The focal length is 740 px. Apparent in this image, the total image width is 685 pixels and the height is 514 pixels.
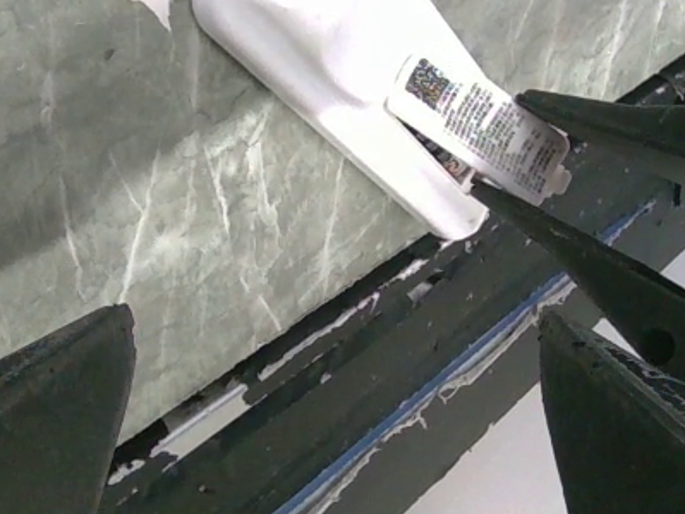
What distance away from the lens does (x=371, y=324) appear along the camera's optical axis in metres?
0.266

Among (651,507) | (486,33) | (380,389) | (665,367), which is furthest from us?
(380,389)

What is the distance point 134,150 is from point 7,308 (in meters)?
0.047

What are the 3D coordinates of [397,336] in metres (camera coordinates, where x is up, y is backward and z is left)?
(-0.029, -0.278, -0.021)

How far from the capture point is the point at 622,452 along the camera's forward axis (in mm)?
101

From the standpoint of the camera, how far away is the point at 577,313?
1.218ft

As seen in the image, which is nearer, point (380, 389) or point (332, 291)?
point (332, 291)

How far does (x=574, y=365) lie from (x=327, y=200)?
0.121 meters

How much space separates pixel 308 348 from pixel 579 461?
0.136 metres

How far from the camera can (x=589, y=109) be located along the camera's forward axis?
0.189m

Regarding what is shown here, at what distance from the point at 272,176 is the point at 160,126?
40mm

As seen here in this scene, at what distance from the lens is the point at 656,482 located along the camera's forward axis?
0.090 m

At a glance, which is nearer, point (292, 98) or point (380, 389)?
point (292, 98)

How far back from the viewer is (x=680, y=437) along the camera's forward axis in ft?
0.276

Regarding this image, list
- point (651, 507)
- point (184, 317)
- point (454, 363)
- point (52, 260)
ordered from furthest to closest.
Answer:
point (454, 363)
point (184, 317)
point (52, 260)
point (651, 507)

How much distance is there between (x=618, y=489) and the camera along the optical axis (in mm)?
102

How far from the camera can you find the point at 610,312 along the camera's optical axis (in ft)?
0.554

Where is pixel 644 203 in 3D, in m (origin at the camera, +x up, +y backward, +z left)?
(0.028, -0.388, -0.161)

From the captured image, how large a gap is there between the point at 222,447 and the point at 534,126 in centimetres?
13.7

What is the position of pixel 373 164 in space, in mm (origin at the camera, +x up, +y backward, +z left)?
(27, -216, -9)

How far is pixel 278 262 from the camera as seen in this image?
0.225 m

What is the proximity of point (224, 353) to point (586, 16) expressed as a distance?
19.6cm

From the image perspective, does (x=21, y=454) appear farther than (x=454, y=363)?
No
